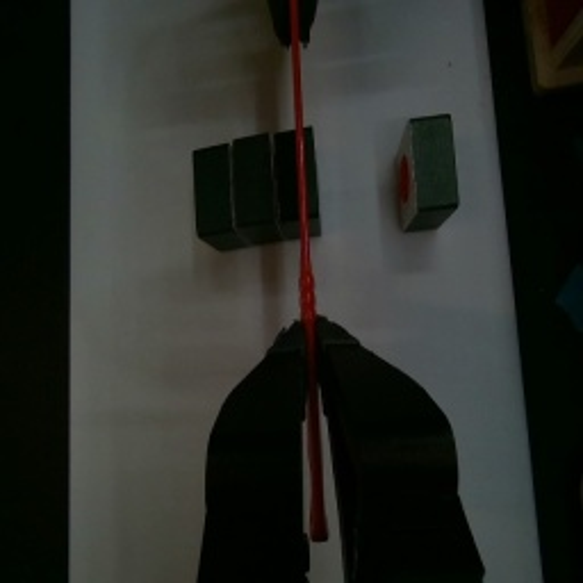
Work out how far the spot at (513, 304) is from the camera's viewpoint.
It's about 184 millimetres away.

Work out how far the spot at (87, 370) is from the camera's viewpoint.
It's about 206 millimetres away.

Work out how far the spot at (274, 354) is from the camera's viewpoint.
It's about 107 millimetres away.

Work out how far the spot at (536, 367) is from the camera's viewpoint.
It's about 180 millimetres away.

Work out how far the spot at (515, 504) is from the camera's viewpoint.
It's about 176 millimetres away.

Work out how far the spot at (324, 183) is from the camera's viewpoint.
It's about 200 millimetres away.

